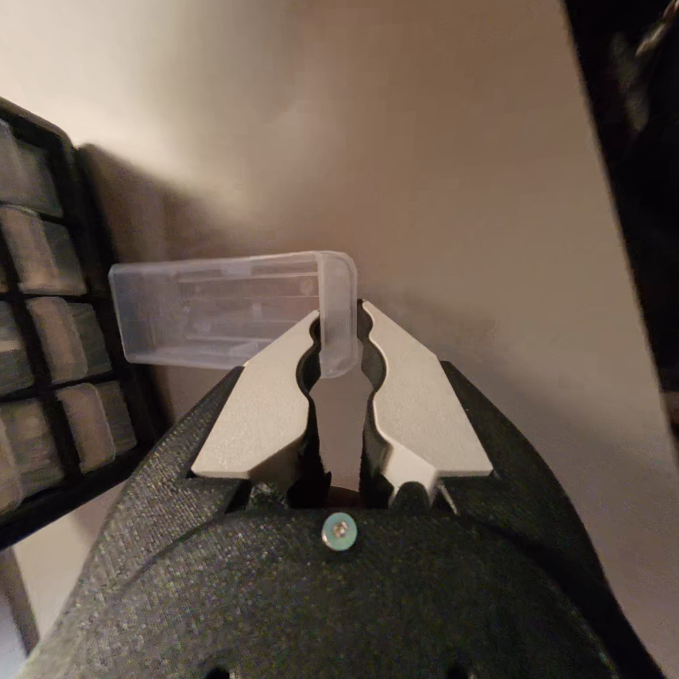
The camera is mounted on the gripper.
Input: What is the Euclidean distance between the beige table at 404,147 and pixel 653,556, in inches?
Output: 10.8 in
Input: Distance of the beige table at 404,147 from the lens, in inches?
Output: 6.7 in
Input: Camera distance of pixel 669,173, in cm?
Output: 21.1 cm
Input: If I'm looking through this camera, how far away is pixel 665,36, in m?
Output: 0.182 m
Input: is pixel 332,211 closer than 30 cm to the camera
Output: yes
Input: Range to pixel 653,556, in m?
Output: 0.161 m
